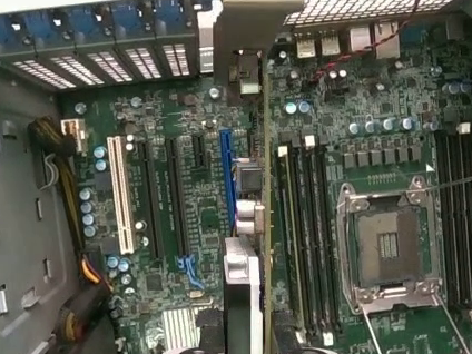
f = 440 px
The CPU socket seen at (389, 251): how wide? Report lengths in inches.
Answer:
about 3.1 in
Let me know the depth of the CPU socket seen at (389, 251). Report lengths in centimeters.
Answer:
about 33.7 cm
